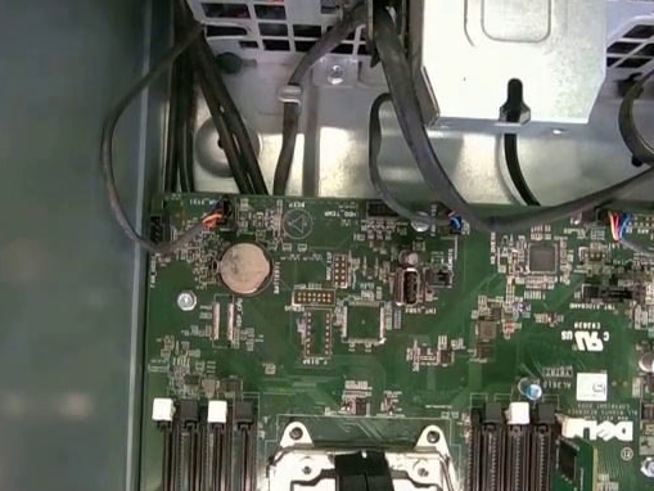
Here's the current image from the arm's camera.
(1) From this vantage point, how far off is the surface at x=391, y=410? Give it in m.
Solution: Maybe 0.206 meters.
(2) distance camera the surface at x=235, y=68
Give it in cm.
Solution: The surface at x=235, y=68 sits about 23.0 centimeters away.
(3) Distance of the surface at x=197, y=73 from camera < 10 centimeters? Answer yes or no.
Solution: No
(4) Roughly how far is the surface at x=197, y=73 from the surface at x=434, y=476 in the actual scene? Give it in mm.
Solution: Around 194 millimeters.
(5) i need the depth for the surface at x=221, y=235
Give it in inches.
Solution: Estimated at 8.2 inches.
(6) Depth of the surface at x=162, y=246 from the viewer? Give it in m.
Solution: The camera is 0.192 meters from the surface at x=162, y=246.
